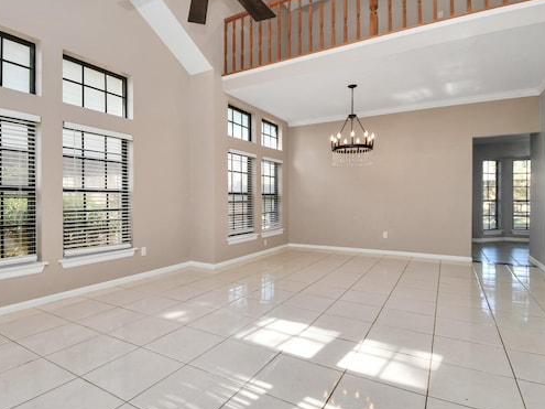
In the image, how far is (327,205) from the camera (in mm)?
6946

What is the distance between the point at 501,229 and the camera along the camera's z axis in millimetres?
8860

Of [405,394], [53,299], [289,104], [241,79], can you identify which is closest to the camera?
[405,394]

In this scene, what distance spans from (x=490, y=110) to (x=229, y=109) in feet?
14.6

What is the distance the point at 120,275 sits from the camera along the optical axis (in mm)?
4084

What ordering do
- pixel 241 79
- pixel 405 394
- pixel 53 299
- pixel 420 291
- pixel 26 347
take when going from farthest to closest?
pixel 241 79, pixel 420 291, pixel 53 299, pixel 26 347, pixel 405 394

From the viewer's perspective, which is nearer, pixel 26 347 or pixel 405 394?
pixel 405 394

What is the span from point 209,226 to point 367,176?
133 inches

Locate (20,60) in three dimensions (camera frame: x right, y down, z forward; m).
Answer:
(-2.62, -1.49, 3.21)

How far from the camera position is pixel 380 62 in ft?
13.7

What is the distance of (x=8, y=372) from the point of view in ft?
6.57

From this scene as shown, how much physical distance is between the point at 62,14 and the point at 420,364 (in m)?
4.75

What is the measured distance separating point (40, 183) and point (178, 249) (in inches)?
86.5

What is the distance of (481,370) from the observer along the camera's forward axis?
7.09ft

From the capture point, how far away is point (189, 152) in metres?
5.18

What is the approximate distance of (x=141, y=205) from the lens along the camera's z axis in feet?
14.3

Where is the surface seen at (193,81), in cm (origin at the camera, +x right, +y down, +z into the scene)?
(-130, -200, 516)

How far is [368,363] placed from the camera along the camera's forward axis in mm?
2239

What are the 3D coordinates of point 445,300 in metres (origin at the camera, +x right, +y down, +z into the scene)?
(1.92, 1.07, 3.67)

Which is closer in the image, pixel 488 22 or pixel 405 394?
pixel 405 394

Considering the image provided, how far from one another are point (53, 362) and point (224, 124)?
397cm

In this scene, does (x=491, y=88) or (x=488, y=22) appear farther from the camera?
(x=491, y=88)

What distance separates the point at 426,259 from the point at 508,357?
381 cm
